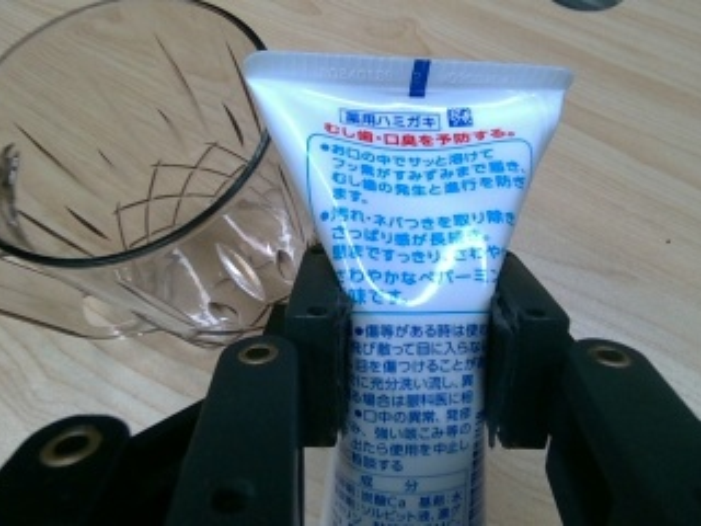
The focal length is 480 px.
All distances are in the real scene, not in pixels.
1. Can you estimate how far the spot at 178,259 is from the spot at 524,303?
7.1 cm.
2. Taking depth into account, what's the distance between the spot at 187,303 and the spot at 395,325?
7.0 cm.
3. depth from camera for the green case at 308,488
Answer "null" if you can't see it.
null
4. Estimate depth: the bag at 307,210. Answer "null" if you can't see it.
null
5. Determine whether the white plastic tube at 412,253 is positioned farther from the camera than the spot at 673,349. Reply YES or NO. Answer "null" if you can't see it.
NO.
